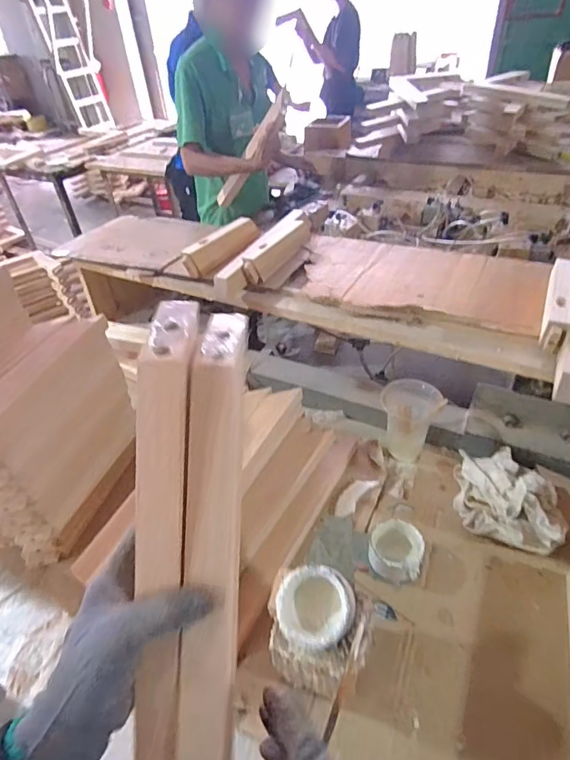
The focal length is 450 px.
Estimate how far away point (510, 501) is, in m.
0.720
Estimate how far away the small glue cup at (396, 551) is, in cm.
72.6
